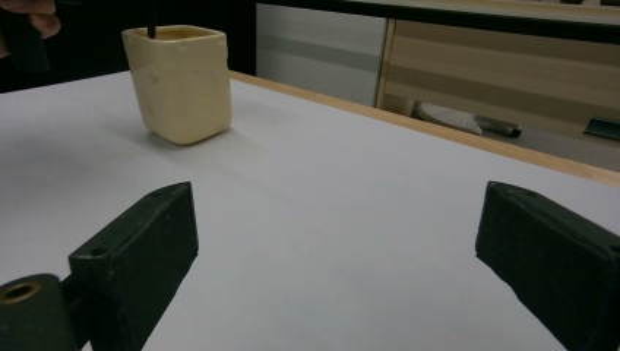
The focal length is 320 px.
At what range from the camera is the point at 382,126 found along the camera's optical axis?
1.374ft

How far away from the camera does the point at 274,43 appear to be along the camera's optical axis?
1.725 meters

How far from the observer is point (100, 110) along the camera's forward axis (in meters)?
0.424

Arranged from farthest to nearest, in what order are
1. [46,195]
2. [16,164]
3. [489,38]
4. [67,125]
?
[489,38]
[67,125]
[16,164]
[46,195]

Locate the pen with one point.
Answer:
(152, 16)

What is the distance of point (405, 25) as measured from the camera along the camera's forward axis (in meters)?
1.336

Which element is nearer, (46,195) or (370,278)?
(370,278)

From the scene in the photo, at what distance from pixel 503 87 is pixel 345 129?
44.22 inches

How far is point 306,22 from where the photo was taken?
5.132 feet

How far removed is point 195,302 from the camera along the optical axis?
185mm

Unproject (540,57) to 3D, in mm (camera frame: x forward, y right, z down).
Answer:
(1119, 820, -416)

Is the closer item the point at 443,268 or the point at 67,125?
the point at 443,268

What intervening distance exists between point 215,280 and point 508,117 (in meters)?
1.406

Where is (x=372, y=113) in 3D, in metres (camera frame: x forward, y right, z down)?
(0.494, 0.098, -0.096)

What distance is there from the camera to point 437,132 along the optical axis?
1.506 feet

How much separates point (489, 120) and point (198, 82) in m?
2.045

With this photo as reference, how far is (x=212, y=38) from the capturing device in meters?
0.314

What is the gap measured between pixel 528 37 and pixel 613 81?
295 mm
